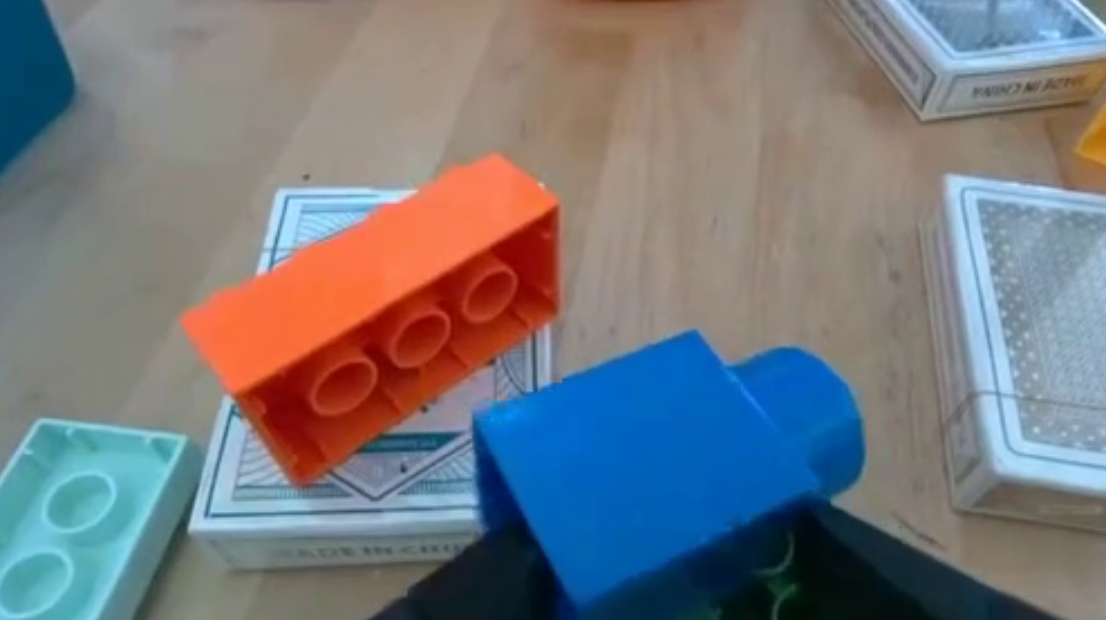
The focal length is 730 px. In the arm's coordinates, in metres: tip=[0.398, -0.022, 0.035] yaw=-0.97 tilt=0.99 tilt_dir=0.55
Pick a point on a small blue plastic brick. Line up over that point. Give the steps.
Small blue plastic brick: at (650, 462)
Spot straight below the gripper: (670, 525)
Gap right in the image ≈ -0.006 m
Gap up in the image ≈ 0.000 m
Image right, in the arm's axes = (cos(yaw), sin(yaw)) = (cos(-0.97), sin(-0.97)) = (0.565, -0.825)
Image up, in the arm's axes = (-sin(yaw), cos(yaw)) = (0.825, 0.565)
Move = gap right × image right + gap up × image up = -0.006 × (0.565, -0.825) + 0.000 × (0.825, 0.565) = (-0.003, 0.005) m
Goal = tip + move = (0.398, -0.022) + (-0.003, 0.005) = (0.395, -0.017) m
Distance to move = √((-0.003)² + 0.005²) = 0.006 m
Lined up before the move (within 0.02 m)? 0.006 < 0.02, so yes
